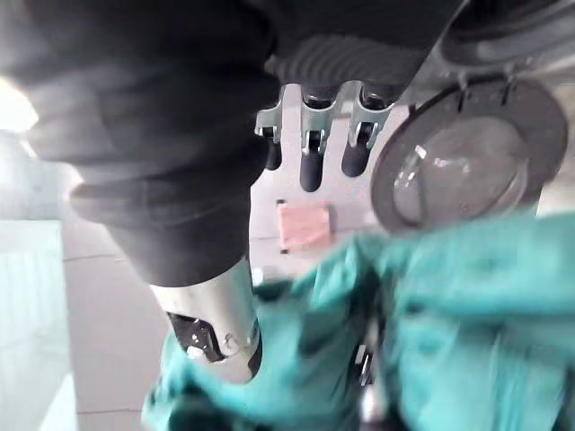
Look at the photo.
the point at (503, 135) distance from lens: 625 millimeters
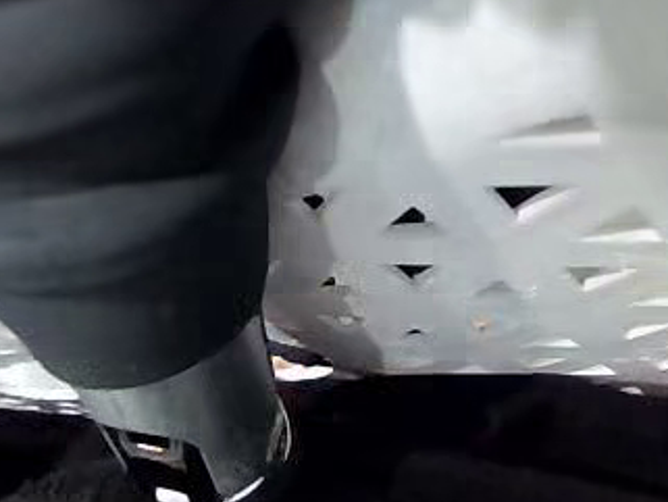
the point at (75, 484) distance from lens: 109 millimeters
